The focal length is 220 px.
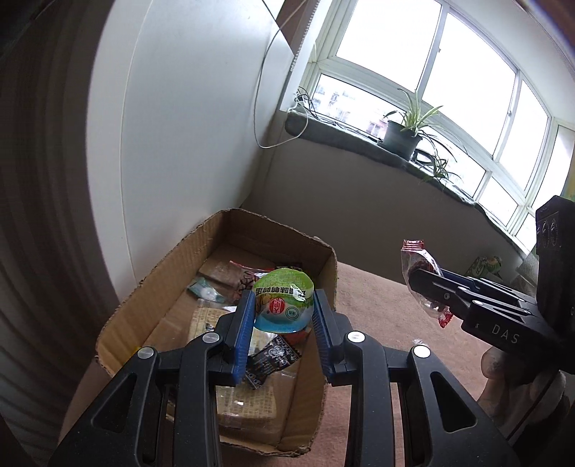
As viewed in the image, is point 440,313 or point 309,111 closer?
point 440,313

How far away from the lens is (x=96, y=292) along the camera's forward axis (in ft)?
0.595

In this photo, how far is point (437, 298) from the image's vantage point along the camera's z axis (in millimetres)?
131

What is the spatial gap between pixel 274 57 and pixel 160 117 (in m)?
0.380

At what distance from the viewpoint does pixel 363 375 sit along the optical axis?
55 millimetres

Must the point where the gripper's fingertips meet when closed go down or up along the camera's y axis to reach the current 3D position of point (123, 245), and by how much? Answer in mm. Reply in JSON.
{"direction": "up", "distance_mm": 29}

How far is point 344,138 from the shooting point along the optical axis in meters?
0.653

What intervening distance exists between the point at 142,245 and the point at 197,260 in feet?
0.242

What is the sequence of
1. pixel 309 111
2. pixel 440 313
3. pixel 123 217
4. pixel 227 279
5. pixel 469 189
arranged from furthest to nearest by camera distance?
pixel 469 189 → pixel 309 111 → pixel 227 279 → pixel 123 217 → pixel 440 313

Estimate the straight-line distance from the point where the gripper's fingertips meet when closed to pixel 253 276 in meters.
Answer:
0.117

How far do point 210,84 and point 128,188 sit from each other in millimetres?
164

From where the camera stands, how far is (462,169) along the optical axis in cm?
125.6

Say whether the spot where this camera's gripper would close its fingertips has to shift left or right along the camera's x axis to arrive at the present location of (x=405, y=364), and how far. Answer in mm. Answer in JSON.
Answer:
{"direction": "right", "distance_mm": 45}

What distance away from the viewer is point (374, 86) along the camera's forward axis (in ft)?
3.585

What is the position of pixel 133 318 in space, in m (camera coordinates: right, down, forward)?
(-0.130, 0.069, 0.152)

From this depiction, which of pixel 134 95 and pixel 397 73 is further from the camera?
pixel 397 73

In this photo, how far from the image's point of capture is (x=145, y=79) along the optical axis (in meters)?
0.114

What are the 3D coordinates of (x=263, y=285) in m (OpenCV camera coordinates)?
(-0.011, 0.027, 0.125)

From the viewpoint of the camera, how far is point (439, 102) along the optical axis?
1.047 m

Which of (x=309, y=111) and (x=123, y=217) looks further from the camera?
(x=309, y=111)

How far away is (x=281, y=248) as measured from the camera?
1.055 feet

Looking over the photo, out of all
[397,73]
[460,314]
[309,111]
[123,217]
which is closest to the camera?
[460,314]

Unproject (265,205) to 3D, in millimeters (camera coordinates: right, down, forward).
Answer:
(-68, -125, 828)

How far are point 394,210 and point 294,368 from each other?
28.18 inches

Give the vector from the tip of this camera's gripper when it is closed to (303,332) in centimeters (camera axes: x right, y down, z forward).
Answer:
(2.3, 7.1, 10.3)

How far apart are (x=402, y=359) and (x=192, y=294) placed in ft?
0.767

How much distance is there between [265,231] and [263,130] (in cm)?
42.4
